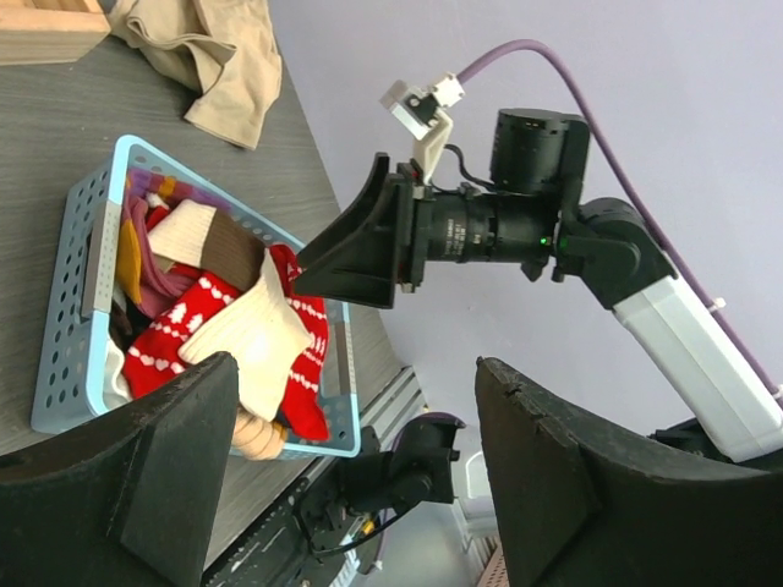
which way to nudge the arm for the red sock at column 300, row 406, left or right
left

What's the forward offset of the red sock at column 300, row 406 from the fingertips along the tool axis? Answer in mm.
Approximately 129 mm.

